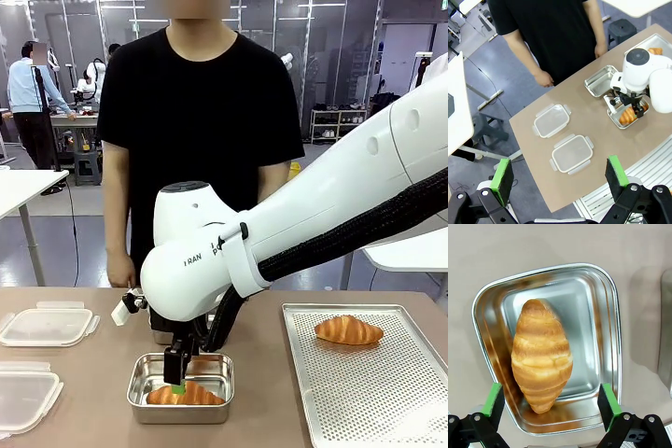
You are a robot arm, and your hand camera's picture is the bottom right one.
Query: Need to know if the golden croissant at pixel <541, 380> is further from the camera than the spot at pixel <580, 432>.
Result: No
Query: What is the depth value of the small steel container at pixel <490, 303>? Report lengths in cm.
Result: 16.2 centimetres
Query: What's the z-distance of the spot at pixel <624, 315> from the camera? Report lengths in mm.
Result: 200 millimetres
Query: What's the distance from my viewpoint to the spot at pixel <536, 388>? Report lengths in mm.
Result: 175 millimetres
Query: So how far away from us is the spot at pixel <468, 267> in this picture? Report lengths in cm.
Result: 17.1 centimetres
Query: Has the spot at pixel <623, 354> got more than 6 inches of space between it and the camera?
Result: Yes
